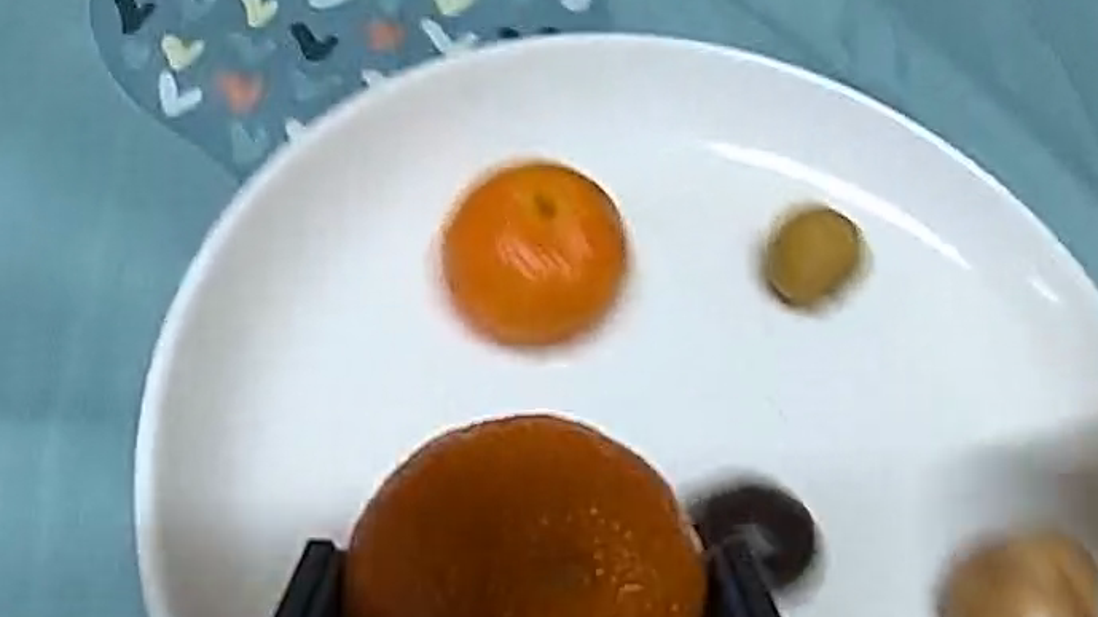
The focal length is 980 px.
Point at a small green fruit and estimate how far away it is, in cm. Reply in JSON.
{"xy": [811, 259], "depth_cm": 25.0}
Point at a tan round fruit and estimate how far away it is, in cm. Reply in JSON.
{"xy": [1022, 613], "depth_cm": 19.3}
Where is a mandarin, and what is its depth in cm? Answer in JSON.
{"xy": [525, 593], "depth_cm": 10.0}
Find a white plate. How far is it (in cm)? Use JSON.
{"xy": [923, 195], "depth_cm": 27.4}
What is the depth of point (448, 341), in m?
0.238
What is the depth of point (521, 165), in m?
0.231
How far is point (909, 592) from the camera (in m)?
0.220
